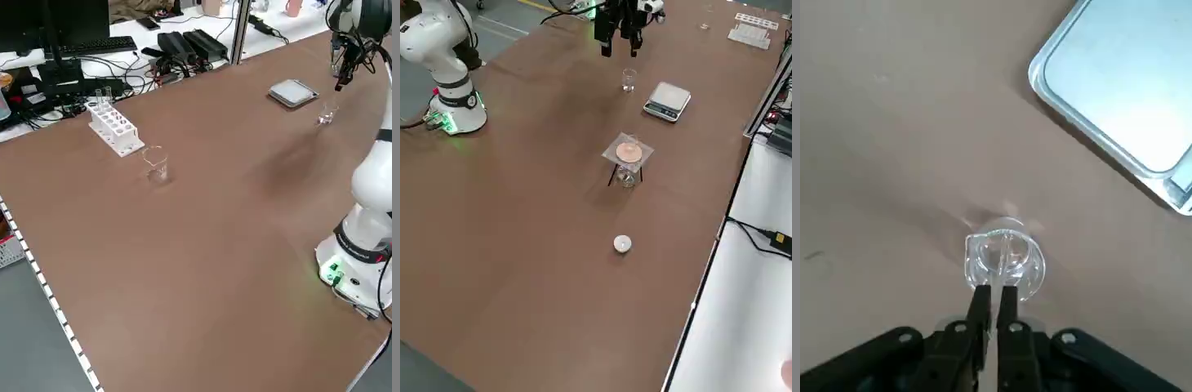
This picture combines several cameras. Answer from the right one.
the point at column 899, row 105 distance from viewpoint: 289 mm.
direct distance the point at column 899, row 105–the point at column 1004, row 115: 94 mm.
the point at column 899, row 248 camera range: 303 mm.
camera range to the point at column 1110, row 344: 314 mm.
